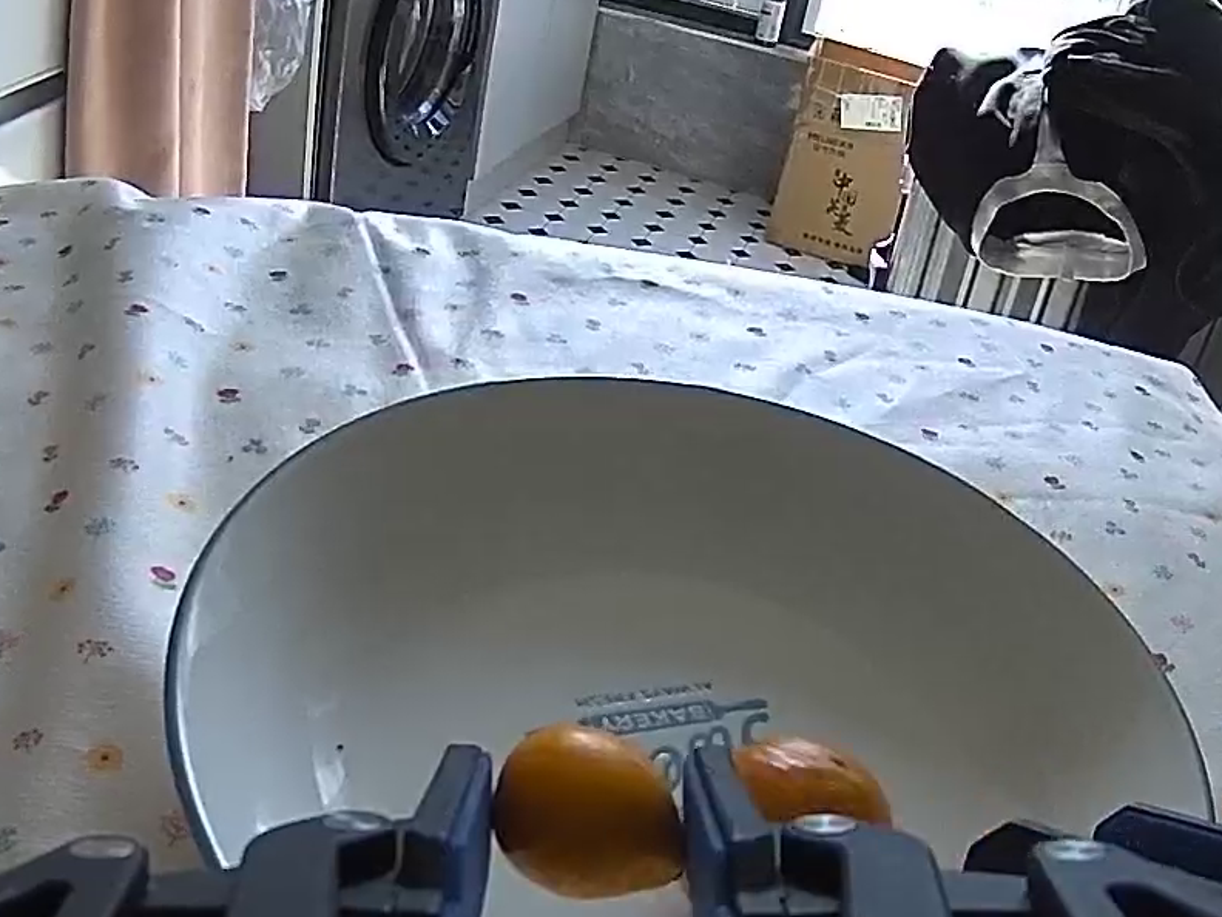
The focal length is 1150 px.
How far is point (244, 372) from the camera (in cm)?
33.6
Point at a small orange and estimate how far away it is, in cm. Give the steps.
Pixel: (585, 811)
Endpoints: (587, 727), (587, 897)
Apparent size = 897 - 727 = 170 px
True size ~ 2.1 cm
Distance from the camera = focal length * true size / apparent size = 1150 * 2.1 / 170 = 14.2 cm
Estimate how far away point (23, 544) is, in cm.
25.7
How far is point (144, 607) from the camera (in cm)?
24.1
